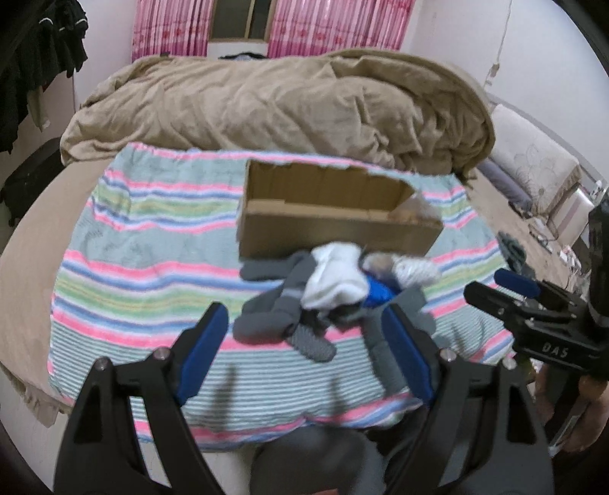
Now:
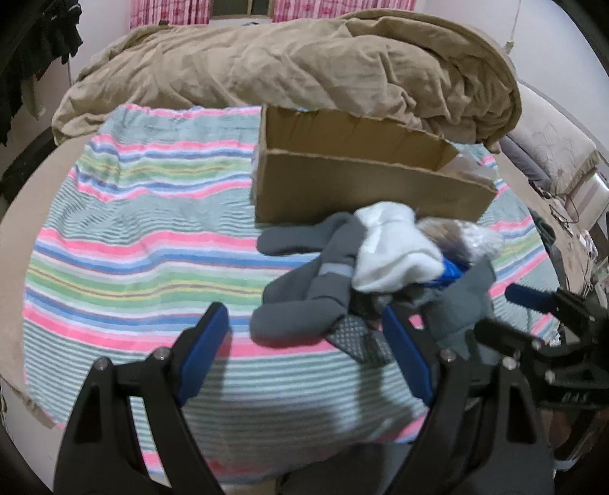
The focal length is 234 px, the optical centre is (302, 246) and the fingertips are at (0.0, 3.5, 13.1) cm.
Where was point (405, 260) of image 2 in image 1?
[335, 288]
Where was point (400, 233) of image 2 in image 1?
[336, 268]
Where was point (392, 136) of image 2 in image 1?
[356, 182]
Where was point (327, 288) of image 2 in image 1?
[284, 305]
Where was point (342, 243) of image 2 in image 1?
[297, 274]
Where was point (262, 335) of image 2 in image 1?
[240, 335]
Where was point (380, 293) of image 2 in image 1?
[319, 310]
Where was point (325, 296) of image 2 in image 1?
[282, 310]
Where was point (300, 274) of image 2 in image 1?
[268, 295]
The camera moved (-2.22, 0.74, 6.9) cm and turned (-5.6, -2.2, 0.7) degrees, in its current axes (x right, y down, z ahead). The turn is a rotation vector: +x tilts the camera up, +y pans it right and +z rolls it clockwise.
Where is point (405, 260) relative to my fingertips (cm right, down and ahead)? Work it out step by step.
Same point in image 1: (335, 288)
Lens distortion: too large to triangulate
Depth by eye: about 12.1 cm
Right of the camera: about 5.7 cm
Down from the camera: about 0.8 cm
Offset = (right, down, depth) - fingertips = (5.7, 0.8, 12.1) - (0.0, 3.5, 13.1) = (5.7, -2.7, -1.0) cm
Between the fingers? no
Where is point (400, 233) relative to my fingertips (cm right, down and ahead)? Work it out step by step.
Same point in image 1: (336, 268)
Lens distortion: too large to triangulate
Depth by eye: about 14.0 cm
Right of the camera: about 6.2 cm
Down from the camera: about -0.8 cm
Offset = (right, down, depth) - fingertips = (6.2, -0.8, 14.0) - (0.0, 3.5, 13.1) = (6.2, -4.3, 0.9) cm
Between the fingers? no
